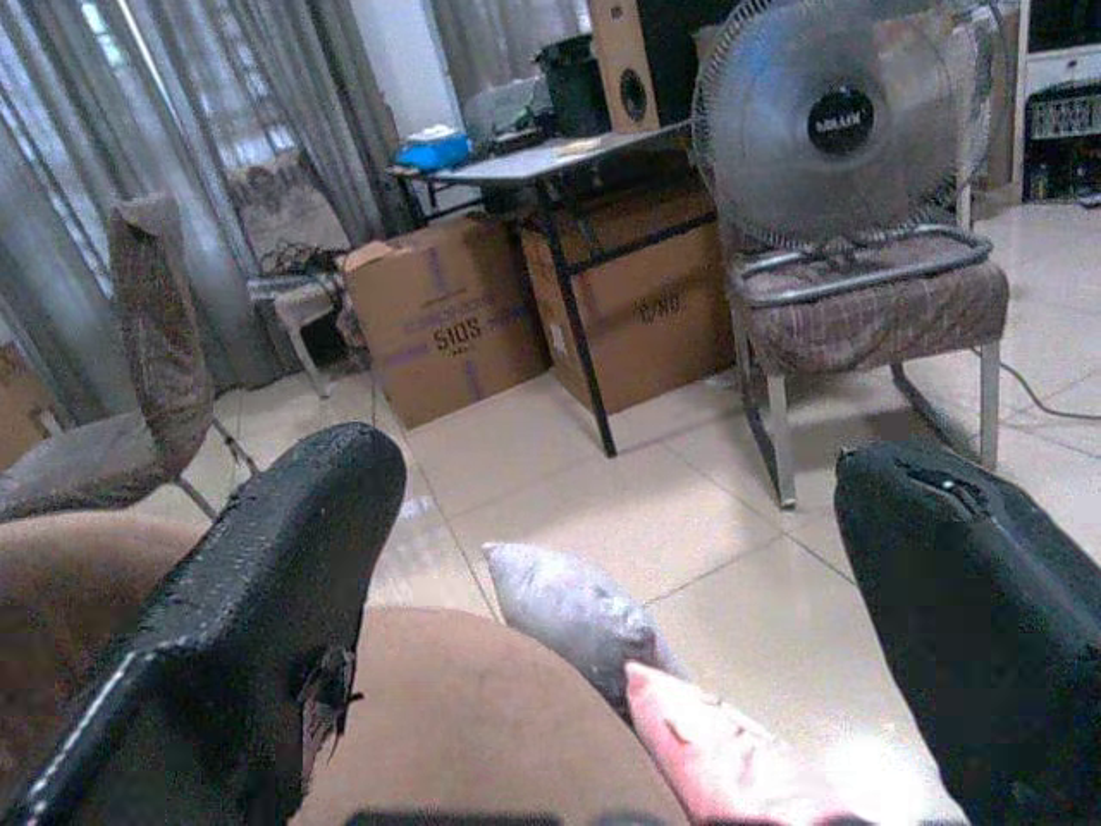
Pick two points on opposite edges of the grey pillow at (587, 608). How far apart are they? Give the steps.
True span ≈ 10.1 cm
Edges: (554, 650), (611, 578)
Span in pixels = √((611 - 554)² + (650 - 578)²) = 92 px
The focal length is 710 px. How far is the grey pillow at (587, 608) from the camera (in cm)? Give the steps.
Depth = focal length · true span / span in pixels = 710 · 10.1 / 92 = 77.9 cm
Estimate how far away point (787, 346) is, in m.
1.150
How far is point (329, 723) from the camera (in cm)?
7.9
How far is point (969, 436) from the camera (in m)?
1.344
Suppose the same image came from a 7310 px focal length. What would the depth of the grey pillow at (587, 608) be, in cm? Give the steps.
Depth = focal length · true span / span in pixels = 7310 · 10.1 / 92 = 802.5 cm
